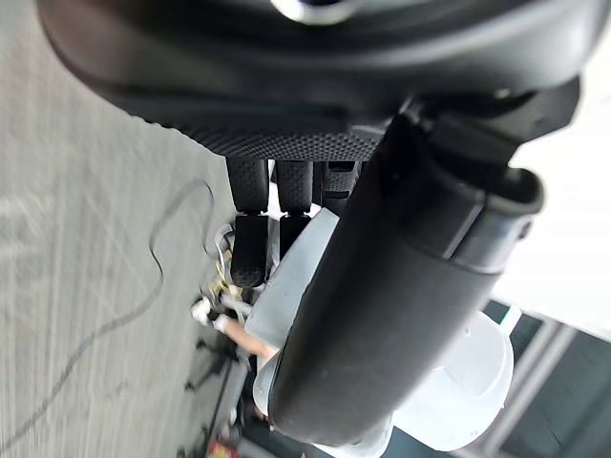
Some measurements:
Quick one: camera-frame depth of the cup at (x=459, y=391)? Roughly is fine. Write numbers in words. fourteen centimetres
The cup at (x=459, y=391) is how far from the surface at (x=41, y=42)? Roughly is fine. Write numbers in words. ninety-four centimetres
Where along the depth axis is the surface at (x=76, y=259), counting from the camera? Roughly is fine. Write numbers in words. eighty-six centimetres
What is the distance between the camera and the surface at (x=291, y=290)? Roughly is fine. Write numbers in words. twelve centimetres
